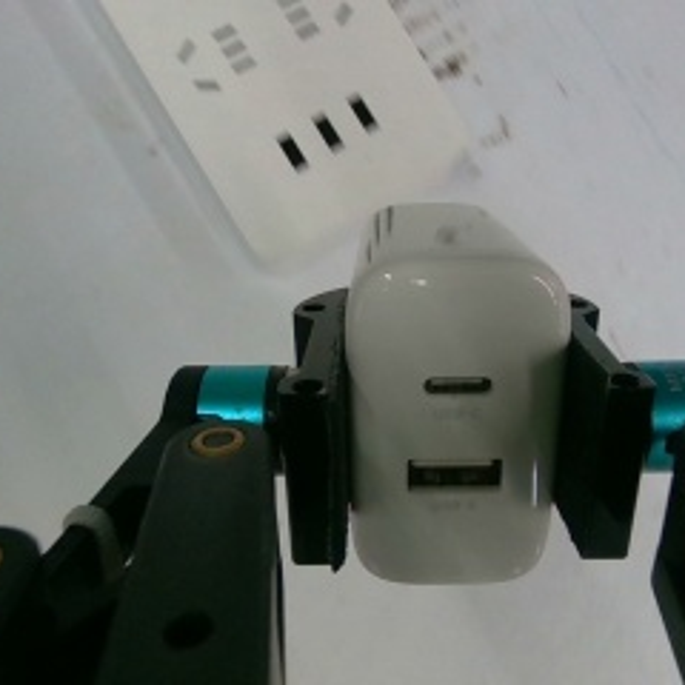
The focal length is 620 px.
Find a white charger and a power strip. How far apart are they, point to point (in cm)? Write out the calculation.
White charger: at (458, 306), depth ≈ 9.0 cm
Power strip: at (292, 84), depth ≈ 21.0 cm
Difference across the image ≈ 9.2 cm
Depth difference = 21.0 - 9.0 = 12.0 cm
Distance = sqrt(difference across the image^2 + depth difference^2) = sqrt(9.2^2 + 12.0^2) = 15.1 cm
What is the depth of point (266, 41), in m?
0.21
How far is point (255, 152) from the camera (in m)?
0.21
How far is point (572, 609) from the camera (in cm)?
24.0
